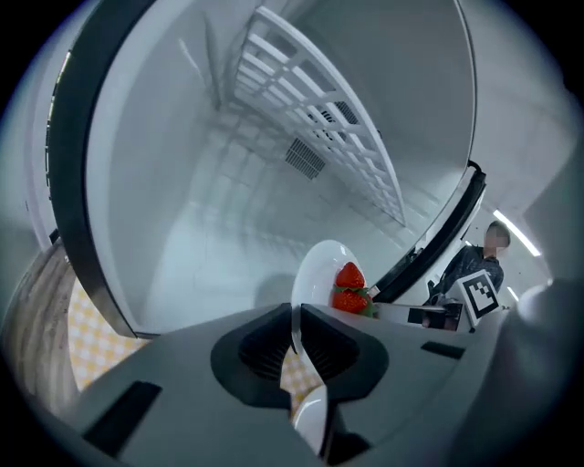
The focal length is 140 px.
**What's the distance from my viewpoint to the spot at pixel x=286, y=123?**
About 7.7 inches.

**How far is the spot at pixel x=220, y=234 to the spot at pixel x=267, y=193?**
About 4.8 inches.

**Is the distance from the camera to the spot at pixel x=339, y=207 greater than the distance to the spot at pixel x=220, y=234? Return a boolean.**
True

**the depth at the spot at pixel x=267, y=193?**
About 10.7 inches.

**Looking at this photo, what's the depth of the spot at pixel x=328, y=198?**
About 13.6 inches.

**Measure how far the spot at pixel x=276, y=185 and the spot at pixel x=339, y=207 are from each other.**
About 7.9 inches.

**Give me the depth of the spot at pixel x=276, y=185.**
About 10.6 inches.

